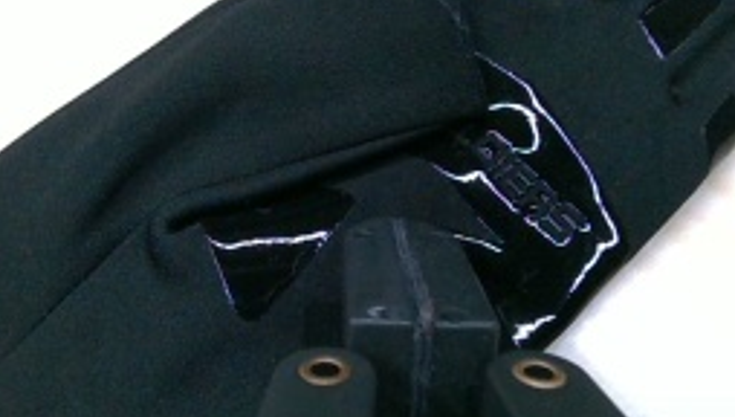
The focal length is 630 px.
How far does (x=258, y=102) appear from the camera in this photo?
114mm

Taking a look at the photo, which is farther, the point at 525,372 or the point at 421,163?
the point at 421,163

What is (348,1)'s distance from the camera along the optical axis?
12.2cm

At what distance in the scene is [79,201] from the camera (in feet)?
0.345

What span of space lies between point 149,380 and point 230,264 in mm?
22

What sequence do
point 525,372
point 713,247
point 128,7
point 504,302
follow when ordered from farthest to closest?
point 128,7, point 713,247, point 504,302, point 525,372

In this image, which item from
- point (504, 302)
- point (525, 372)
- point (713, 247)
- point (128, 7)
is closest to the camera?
point (525, 372)

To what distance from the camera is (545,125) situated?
0.355ft

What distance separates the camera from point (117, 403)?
90 millimetres

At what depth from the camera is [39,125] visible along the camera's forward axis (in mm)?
120

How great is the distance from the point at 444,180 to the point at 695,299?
5.1 centimetres

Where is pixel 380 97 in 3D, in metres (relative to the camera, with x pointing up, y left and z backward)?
(0.020, -0.002, -0.115)

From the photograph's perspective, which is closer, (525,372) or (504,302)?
(525,372)

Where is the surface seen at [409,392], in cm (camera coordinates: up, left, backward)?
(-2.2, -0.5, -7.5)

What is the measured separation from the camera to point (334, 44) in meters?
0.116

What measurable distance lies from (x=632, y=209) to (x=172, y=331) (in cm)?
7.2

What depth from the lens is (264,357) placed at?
94mm

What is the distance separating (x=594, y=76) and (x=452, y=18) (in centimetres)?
3.0

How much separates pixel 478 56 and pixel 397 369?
0.071 meters

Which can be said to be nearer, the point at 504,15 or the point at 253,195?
the point at 253,195

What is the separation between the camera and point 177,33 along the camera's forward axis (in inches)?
5.46

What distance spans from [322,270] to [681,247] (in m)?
0.066

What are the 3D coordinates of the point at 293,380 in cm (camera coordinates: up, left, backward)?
(-1.9, 0.8, -6.9)
